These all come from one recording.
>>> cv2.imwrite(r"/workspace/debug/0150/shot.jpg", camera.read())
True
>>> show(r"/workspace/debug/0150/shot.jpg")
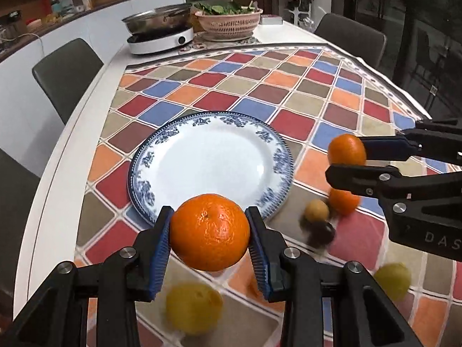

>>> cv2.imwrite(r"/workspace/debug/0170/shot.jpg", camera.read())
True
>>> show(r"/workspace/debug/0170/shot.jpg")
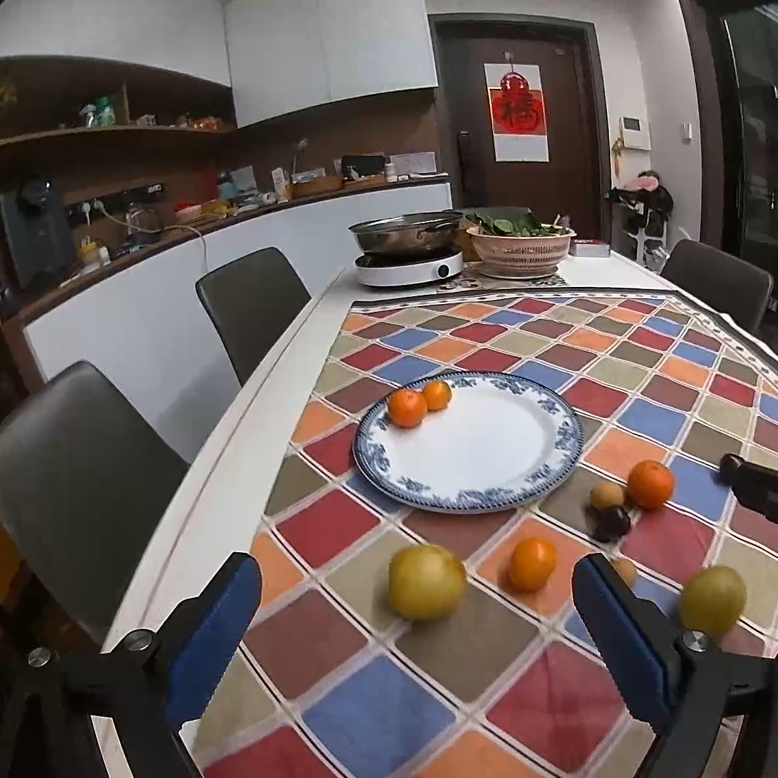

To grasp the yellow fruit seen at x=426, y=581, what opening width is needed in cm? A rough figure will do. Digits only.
5
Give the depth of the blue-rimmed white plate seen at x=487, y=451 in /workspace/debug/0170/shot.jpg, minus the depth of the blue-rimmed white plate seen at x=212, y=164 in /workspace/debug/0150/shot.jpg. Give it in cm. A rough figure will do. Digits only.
8
